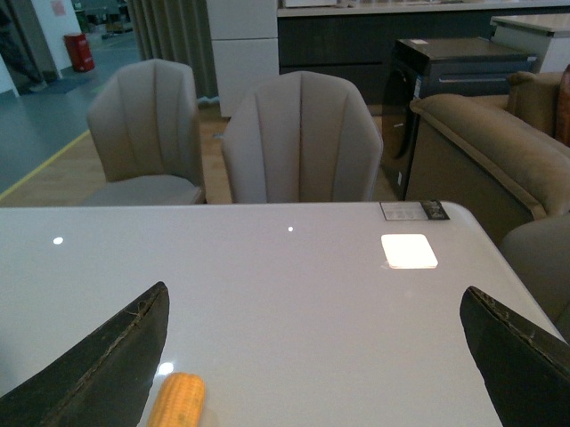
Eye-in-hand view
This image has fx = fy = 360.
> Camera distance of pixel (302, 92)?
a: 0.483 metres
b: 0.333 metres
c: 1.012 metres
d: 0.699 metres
c
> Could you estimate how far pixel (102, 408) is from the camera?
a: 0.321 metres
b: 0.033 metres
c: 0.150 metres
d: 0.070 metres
d
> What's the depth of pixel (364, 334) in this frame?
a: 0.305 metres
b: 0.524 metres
b
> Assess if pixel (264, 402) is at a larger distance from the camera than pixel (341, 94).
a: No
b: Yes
a
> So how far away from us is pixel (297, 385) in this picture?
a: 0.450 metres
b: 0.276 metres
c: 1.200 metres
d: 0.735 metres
a
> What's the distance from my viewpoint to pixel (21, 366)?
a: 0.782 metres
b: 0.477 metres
b
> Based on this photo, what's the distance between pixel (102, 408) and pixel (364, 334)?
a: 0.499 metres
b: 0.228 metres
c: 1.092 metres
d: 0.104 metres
a
